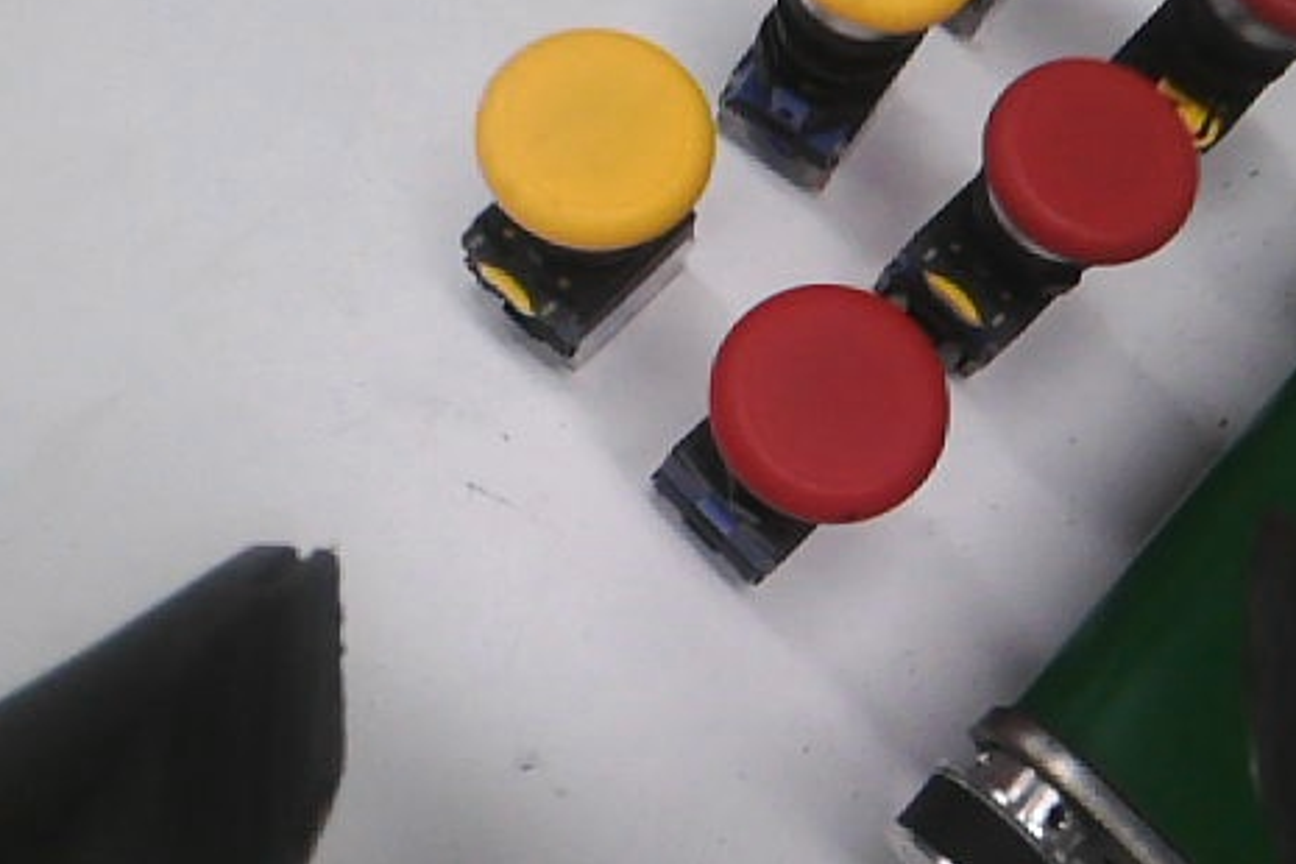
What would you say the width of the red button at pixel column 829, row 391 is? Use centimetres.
about 3.7 cm

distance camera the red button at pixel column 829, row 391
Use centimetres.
about 21.2 cm

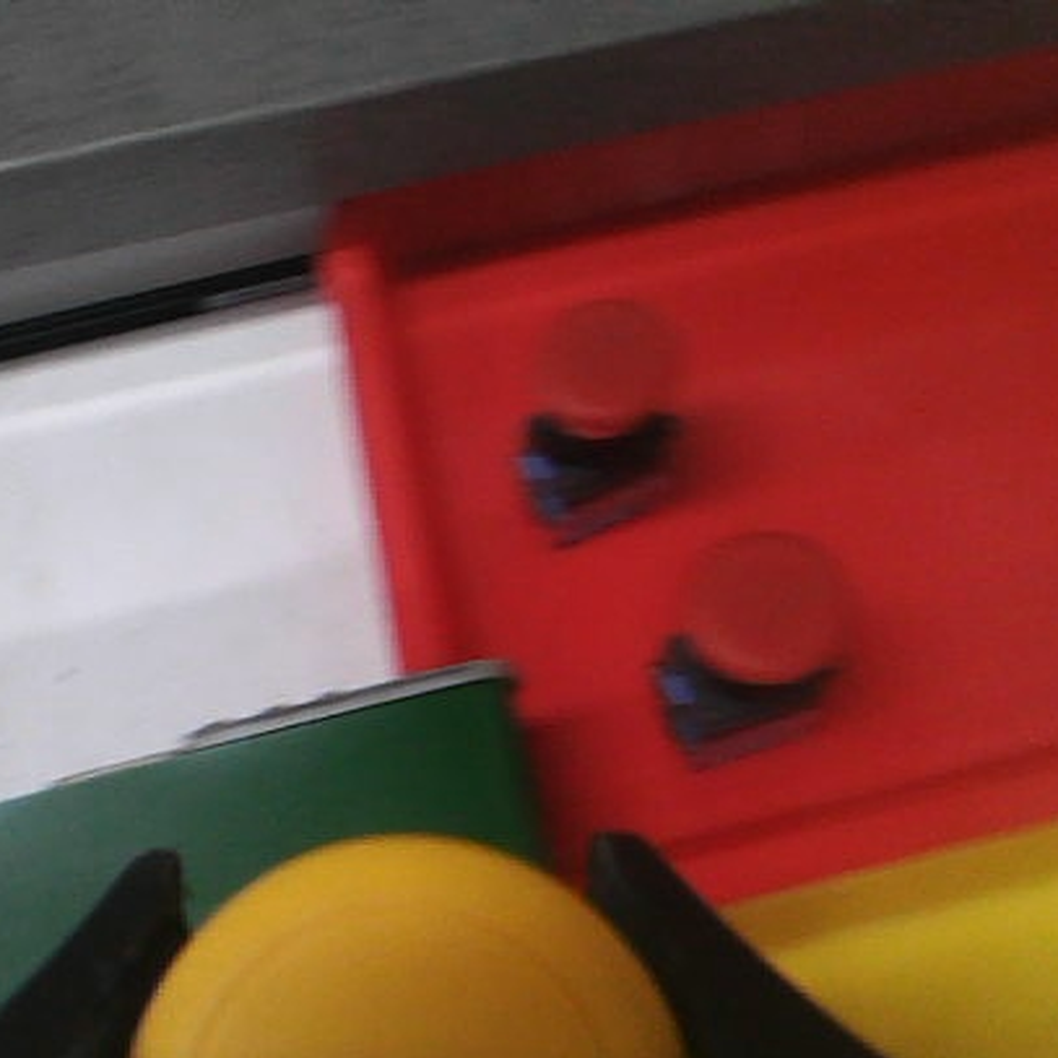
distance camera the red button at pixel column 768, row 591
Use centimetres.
about 30.0 cm

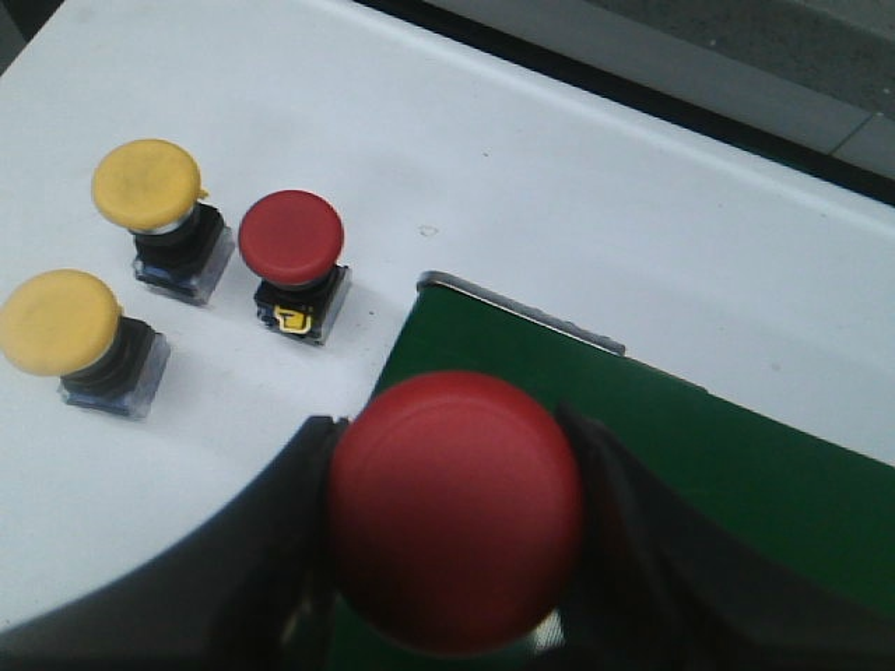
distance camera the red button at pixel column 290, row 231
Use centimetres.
about 25.1 cm

